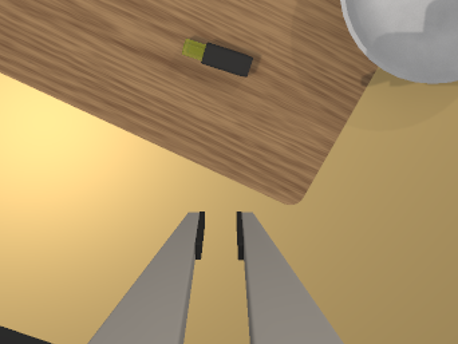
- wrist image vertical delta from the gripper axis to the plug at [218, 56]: up 5.2 cm
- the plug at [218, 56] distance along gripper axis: 14.8 cm
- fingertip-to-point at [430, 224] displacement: right 16.6 cm; down 8.0 cm; forward 15.6 cm
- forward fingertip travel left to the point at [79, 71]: 16.2 cm
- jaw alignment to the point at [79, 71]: left 10.8 cm; up 4.0 cm
